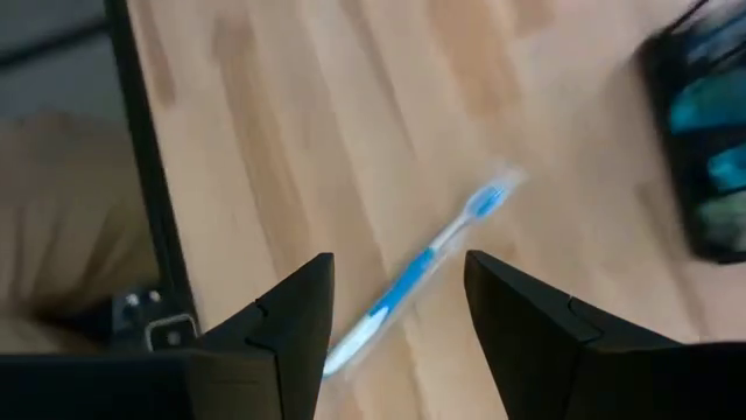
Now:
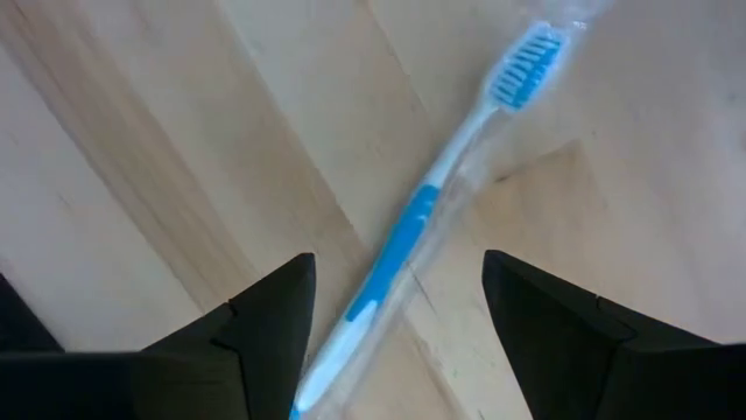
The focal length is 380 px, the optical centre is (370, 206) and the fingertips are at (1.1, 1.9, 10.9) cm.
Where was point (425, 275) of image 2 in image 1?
[418, 301]
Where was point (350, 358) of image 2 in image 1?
[362, 345]
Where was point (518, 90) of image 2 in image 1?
[479, 209]
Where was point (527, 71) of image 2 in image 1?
[485, 200]
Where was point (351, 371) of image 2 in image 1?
[358, 357]
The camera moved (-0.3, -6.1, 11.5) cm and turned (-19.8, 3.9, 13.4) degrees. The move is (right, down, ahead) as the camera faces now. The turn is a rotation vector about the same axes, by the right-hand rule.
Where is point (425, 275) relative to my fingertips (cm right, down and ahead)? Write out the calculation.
In image 1: (418, 301)
Lens distortion: small
With the camera's turn undone = (418, 301) rotated by (19.8, -3.9, -13.4) degrees = (396, 158)
Shift in y = 158 − 275 = -117 px
Pixels from centre = 158 − 206 = -48 px
Depth = (focal length × move down − pixels from centre × move ahead) / shift = (380 × (-6.1) − (-48) × 11.5) / (-117) = (-2318 − (-552)) / (-117) = -1766 / (-117) = 15.1 cm
Right of the camera = (x − centre x) × depth / focal length = (425 − 370) × 15.1 / 380 = 2.2 cm
Down from the camera = (y − centre y) × depth / focal length = (275 − 206) × 15.1 / 380 = 2.7 cm
From the fingertips = (right, down, depth) − fingertips = (2.2, 2.7, 15.1) − (1.1, 1.9, 10.9) = (1.1, 0.8, 4.2) cm
Between the fingers? no
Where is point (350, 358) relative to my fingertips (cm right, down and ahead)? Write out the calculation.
In image 1: (362, 345)
Lens distortion: small
With the camera's turn undone = (362, 345) rotated by (19.8, -3.9, -13.4) degrees = (353, 210)
Shift in y = 210 − 358 = -148 px
Pixels from centre = 210 − 206 = 4 px
Depth = (focal length × move down − pixels from centre × move ahead) / shift = (380 × (-6.1) − 4 × 11.5) / (-148) = (-2318 − 46) / (-148) = -2364 / (-148) = 16.0 cm
Right of the camera = (x − centre x) × depth / focal length = (350 − 370) × 16.0 / 380 = -0.8 cm
Down from the camera = (y − centre y) × depth / focal length = (358 − 206) × 16.0 / 380 = 6.4 cm
From the fingertips = (right, down, depth) − fingertips = (-0.8, 6.4, 16.0) − (1.1, 1.9, 10.9) = (-1.9, 4.5, 5.1) cm
Between the fingers? no
